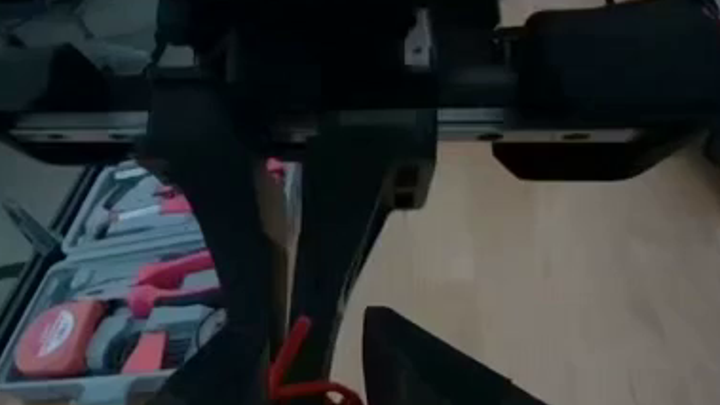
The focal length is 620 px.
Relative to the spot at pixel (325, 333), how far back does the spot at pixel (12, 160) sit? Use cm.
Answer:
about 241.3 cm
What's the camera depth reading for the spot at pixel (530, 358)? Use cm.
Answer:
about 33.8 cm
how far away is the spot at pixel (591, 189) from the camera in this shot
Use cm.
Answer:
about 42.4 cm
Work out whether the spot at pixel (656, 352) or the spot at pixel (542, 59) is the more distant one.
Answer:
the spot at pixel (656, 352)
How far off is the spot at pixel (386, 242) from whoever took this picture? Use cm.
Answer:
about 43.3 cm
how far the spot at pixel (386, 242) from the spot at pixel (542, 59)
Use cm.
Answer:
about 29.8 cm
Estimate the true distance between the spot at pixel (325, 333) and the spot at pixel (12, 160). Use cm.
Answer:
about 287.3 cm
